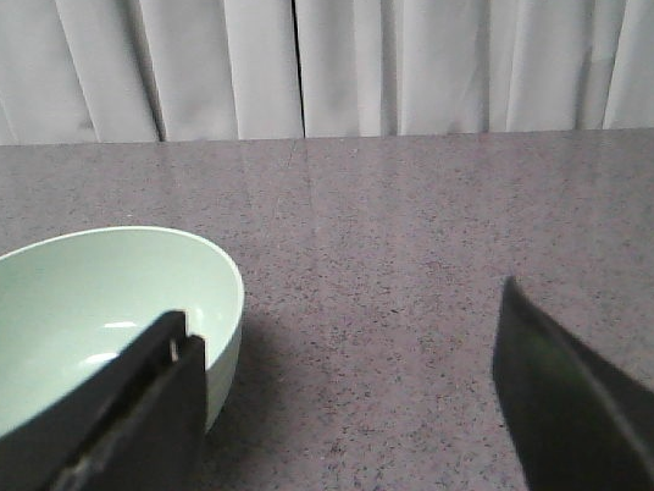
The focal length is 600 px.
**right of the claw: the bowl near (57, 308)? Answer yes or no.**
No.

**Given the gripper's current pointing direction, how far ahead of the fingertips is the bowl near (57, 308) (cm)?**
That'd be 27.0 cm.

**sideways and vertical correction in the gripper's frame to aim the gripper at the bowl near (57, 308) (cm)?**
Move the gripper 20.0 cm to the left and 16.1 cm down.

